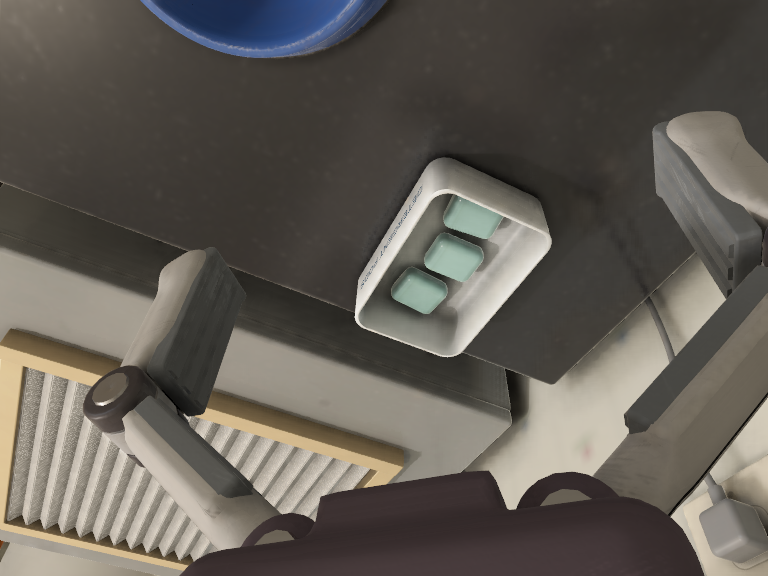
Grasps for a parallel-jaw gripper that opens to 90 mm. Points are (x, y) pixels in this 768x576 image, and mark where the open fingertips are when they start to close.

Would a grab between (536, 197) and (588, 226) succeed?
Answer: No

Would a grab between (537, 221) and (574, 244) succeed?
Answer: No

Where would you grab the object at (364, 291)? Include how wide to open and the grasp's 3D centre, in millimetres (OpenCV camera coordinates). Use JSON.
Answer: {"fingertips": [[376, 229], [447, 259]], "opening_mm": 64, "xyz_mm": [23, -35, 476]}

